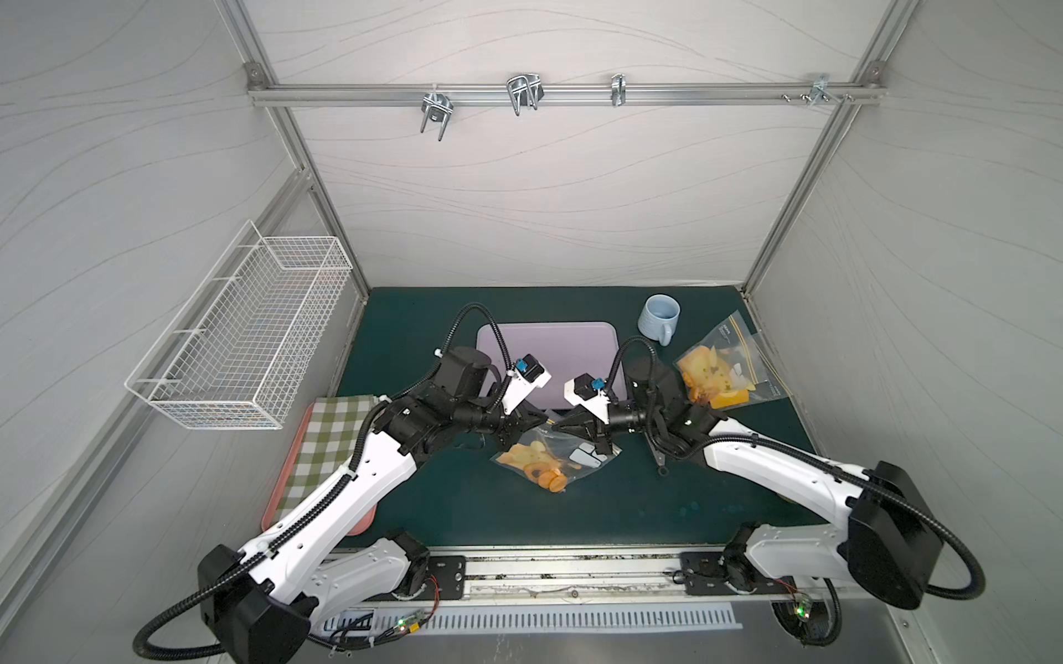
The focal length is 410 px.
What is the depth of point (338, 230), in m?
1.078
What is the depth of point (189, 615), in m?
0.363
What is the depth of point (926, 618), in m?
0.725
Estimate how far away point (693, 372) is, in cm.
102.1
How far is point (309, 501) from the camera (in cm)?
43.9
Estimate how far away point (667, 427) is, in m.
0.618
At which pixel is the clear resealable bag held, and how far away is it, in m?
(748, 374), 0.853 m
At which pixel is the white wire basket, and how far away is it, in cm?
(240, 350), 69.8 cm
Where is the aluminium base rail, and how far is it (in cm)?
(576, 573), 76.9 cm
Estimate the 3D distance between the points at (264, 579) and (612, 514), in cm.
62.1
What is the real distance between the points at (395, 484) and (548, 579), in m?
0.438
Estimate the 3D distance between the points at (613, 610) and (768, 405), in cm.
58.9
